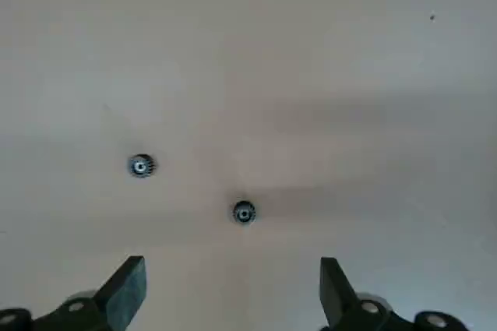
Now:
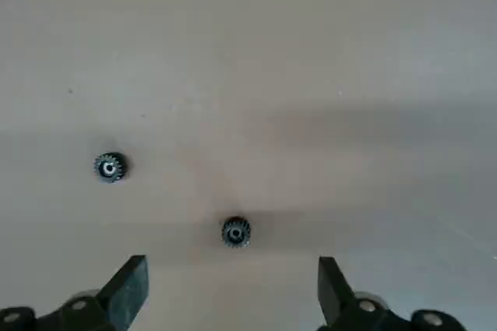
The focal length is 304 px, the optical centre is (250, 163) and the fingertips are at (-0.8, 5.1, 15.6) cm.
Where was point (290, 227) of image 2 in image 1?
[287, 206]
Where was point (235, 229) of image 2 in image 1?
[243, 211]
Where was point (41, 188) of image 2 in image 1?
[82, 186]
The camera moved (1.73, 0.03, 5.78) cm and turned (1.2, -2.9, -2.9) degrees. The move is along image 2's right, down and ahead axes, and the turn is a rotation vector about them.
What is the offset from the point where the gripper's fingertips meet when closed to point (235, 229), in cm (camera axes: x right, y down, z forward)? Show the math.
In image 1: (243, 211)
Lens distortion: small
With the camera's turn undone = (243, 211) rotated by (-1.2, 2.9, 2.9) degrees = (256, 218)
Parallax in x = 256 − 235 = 21 px
Pixels from centre = 256 − 250 = 6 px
Depth = (focal length × move right − pixels from centre × move ahead) / parallax = (304 × 1.73 − 6 × 5.78) / 21 = (525.92 − 34.68) / 21 = 491.24 / 21 = 23.4 cm
Right of the camera = (x − centre x) × depth / focal length = (235 − 250) × 23.4 / 304 = -1.2 cm
Down from the camera = (y − centre y) × depth / focal length = (229 − 163) × 23.4 / 304 = 5.1 cm
Offset = (right, down, depth) − fingertips = (-1.2, 5.1, 23.4) − (-0.8, 5.1, 15.6) = (-0.4, 0.0, 7.8) cm
Between the fingers? no
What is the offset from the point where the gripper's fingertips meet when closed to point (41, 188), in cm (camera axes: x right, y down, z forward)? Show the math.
In image 1: (82, 186)
Lens distortion: small
With the camera's turn undone = (82, 186) rotated by (-1.2, 2.9, 2.9) degrees = (100, 184)
Parallax in x = 100 − 41 = 59 px
Pixels from centre = 100 − 250 = -150 px
Depth = (focal length × move right − pixels from centre × move ahead) / parallax = (304 × 1.73 − (-150) × 5.78) / 59 = (525.92 − (-867)) / 59 = 1392.92 / 59 = 23.6 cm
Right of the camera ≈ -16.5 cm
Down from the camera ≈ 1.9 cm
Offset = (right, down, depth) − fingertips = (-16.5, 1.9, 23.6) − (-0.8, 5.1, 15.6) = (-15.7, -3.2, 8.0) cm
Between the fingers? no
